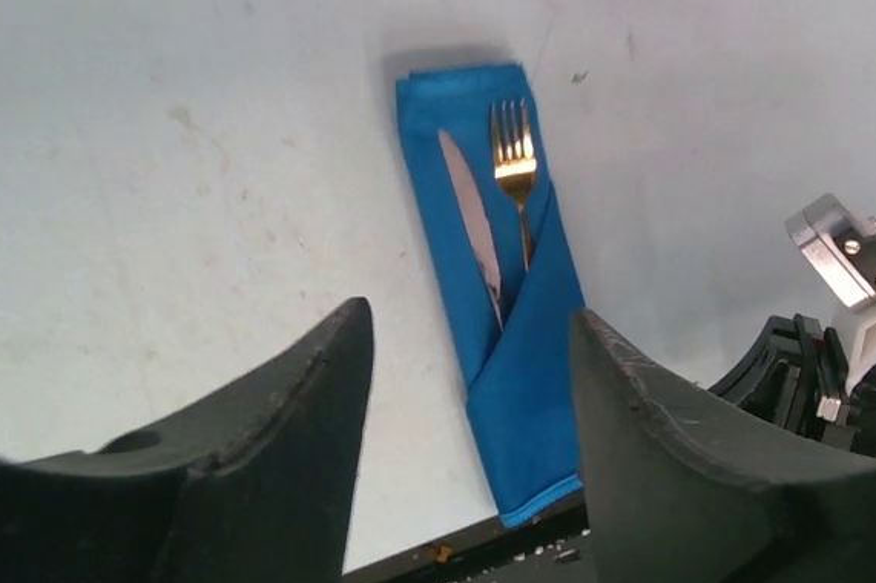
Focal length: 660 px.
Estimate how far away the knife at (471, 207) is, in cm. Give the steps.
Real span ≈ 10.3 cm
Opposite edges: (450, 135), (501, 307)
Span in pixels = √((501 - 450)² + (307 - 135)²) = 179 px
Depth = focal length · real span / span in pixels = 660 · 10.3 / 179 = 38.0 cm
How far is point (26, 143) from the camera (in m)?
0.326
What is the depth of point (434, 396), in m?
0.390
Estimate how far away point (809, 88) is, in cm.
48.8
